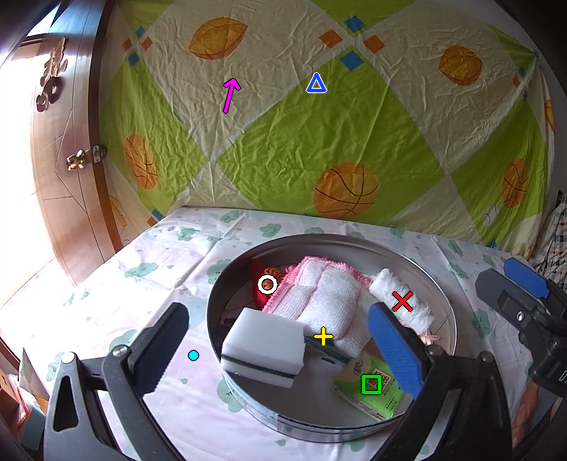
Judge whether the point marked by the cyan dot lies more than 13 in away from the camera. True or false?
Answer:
false
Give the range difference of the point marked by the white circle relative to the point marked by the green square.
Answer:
3.8 in
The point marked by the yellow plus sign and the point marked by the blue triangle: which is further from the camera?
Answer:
the point marked by the blue triangle
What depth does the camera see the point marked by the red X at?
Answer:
7.2 in
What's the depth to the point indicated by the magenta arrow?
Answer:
14.1 in
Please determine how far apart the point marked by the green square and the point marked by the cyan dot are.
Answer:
7.3 in
